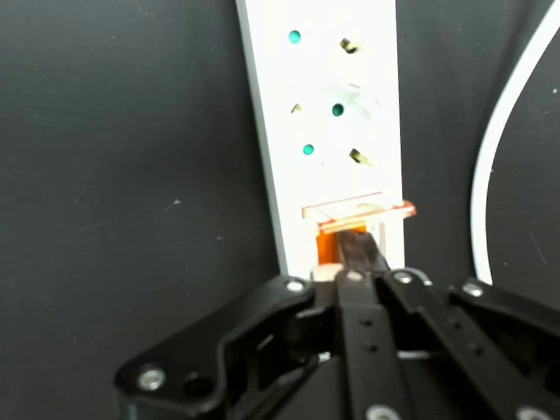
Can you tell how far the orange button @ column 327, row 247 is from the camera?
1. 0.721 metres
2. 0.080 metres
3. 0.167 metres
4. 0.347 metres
3
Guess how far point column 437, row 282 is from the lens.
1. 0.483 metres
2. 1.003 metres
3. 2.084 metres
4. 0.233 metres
4
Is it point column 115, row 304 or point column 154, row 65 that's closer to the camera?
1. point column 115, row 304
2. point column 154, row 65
2
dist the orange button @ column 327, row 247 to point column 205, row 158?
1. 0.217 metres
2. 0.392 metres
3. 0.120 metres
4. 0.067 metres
4
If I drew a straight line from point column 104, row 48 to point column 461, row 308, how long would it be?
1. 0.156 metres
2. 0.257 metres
1
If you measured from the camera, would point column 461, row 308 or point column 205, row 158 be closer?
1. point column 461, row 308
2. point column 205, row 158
1
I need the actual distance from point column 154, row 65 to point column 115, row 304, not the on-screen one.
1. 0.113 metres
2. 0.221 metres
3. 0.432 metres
1
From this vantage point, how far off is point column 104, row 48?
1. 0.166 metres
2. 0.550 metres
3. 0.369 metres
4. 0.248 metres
1
